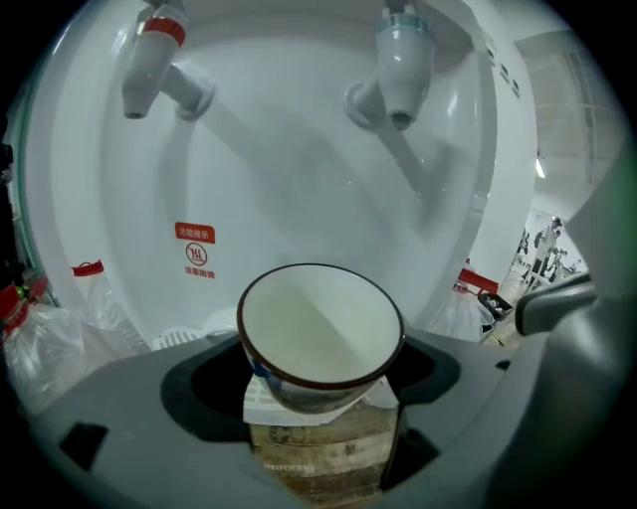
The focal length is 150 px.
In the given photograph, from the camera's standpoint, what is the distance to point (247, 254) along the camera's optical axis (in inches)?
3.65

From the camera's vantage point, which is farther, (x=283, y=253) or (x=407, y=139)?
(x=283, y=253)

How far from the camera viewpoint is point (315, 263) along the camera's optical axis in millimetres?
113

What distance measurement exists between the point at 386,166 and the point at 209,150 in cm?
10.3

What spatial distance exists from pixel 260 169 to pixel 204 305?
0.120 metres

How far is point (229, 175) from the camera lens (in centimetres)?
7.1

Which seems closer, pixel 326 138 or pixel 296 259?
pixel 326 138

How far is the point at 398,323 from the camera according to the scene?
8.8 centimetres

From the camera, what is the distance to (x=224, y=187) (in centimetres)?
7.3

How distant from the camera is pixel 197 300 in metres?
0.106

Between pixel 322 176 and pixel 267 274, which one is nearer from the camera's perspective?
pixel 322 176

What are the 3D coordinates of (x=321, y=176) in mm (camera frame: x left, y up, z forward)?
(-1, 44, 77)

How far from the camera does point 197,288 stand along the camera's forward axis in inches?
4.01

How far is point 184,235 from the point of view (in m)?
0.084

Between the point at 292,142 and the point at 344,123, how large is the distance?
3.1cm

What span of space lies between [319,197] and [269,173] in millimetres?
31

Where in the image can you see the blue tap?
(401,61)

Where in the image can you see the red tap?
(150, 65)

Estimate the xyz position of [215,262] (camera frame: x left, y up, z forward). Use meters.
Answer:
(0.073, -0.006, 0.094)
